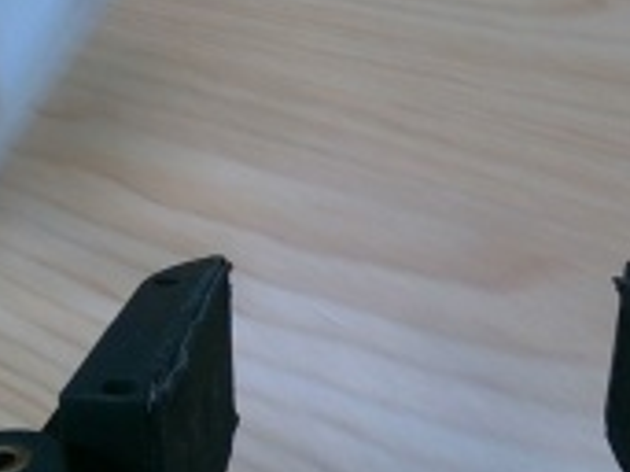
- the point at x=12, y=112 distance to camera (centimeters): 21.0
- the point at x=565, y=153 depth from viewpoint (centimeters): 19.6
- the point at x=517, y=330 vs the point at x=97, y=127 closest: point at x=517, y=330
- estimated depth of the point at x=86, y=5 (centimeters): 19.6
